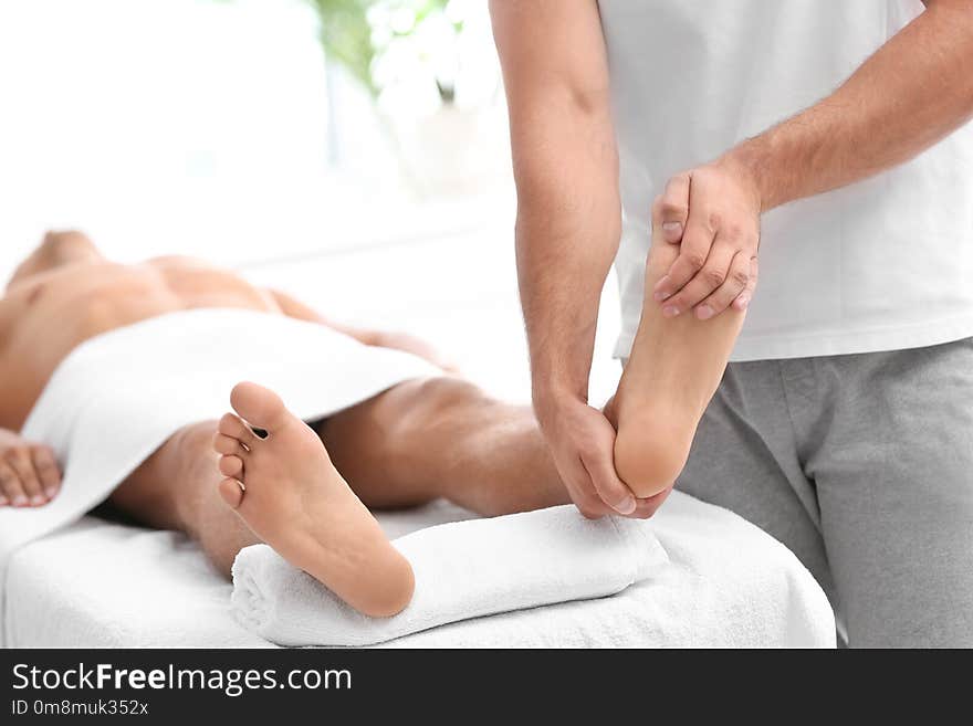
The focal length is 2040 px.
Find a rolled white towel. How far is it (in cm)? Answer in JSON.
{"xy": [453, 576], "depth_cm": 183.5}
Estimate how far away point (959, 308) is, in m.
1.931
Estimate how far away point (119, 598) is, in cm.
193.6
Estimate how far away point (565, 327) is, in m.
1.904
